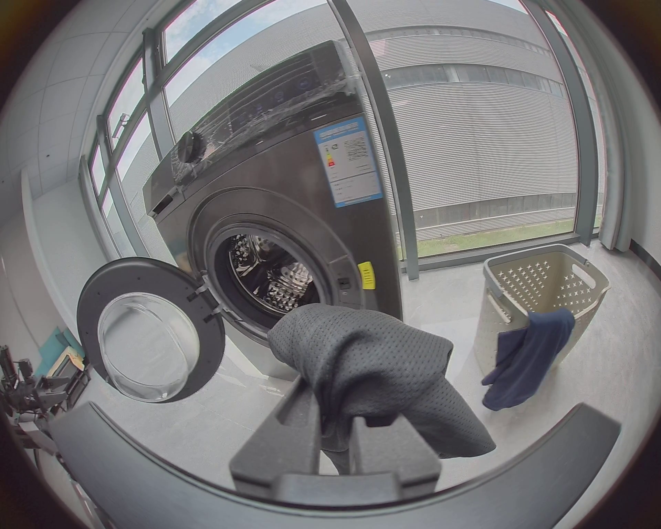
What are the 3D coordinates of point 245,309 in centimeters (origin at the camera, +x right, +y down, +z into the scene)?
(-25.0, 13.4, 48.3)

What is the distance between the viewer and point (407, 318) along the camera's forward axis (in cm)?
77.4

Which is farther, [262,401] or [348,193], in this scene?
[262,401]

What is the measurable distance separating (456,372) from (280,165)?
0.760 m

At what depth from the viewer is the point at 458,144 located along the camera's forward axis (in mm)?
704

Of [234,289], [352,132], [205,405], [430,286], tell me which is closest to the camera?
[352,132]

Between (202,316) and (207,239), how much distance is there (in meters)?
0.222

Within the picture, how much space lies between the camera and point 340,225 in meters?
0.265

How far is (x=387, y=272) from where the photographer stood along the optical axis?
28.6cm

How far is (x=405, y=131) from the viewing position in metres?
0.738

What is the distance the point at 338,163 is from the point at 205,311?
489 mm

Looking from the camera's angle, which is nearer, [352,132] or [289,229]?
[352,132]

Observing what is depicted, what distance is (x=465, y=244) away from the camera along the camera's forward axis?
968 mm

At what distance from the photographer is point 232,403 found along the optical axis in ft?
1.935

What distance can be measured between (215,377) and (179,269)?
2.285ft

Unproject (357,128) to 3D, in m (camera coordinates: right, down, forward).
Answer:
(0.034, -0.170, 0.191)

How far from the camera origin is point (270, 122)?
0.654ft
